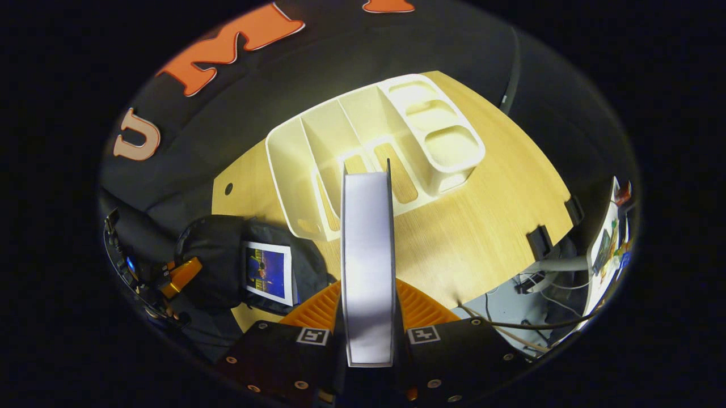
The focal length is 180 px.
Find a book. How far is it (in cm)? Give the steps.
Location: (367, 255)
Opposite edges: (341, 269), (394, 269)
Size in pixels = 394 - 341 = 53 px
Real size ≈ 3.1 cm
Distance = focal length · real size / size in pixels = 180 · 3.1 / 53 = 10.5 cm
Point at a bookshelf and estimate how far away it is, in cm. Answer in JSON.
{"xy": [363, 142], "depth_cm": 42.5}
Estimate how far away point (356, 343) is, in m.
0.083
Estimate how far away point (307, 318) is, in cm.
8.0
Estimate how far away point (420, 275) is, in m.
0.324
